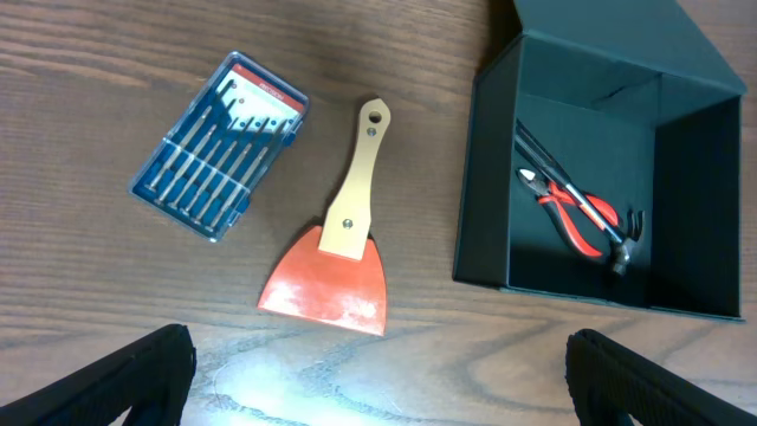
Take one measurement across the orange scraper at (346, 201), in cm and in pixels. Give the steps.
Physical size: about 17.4 cm
Endpoints: (320, 321), (369, 101)
Size in pixels = sqrt((369 - 320)^2 + (321 - 101)^2) = 225 px
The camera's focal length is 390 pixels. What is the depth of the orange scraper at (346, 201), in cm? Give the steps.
Distance = focal length * physical size / size in pixels = 390 * 17.4 / 225 = 30.2 cm
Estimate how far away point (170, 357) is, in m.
0.087
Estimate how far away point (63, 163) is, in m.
0.270
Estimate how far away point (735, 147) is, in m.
0.300
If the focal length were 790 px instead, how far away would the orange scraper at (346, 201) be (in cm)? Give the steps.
Distance = focal length * physical size / size in pixels = 790 * 17.4 / 225 = 61.1 cm
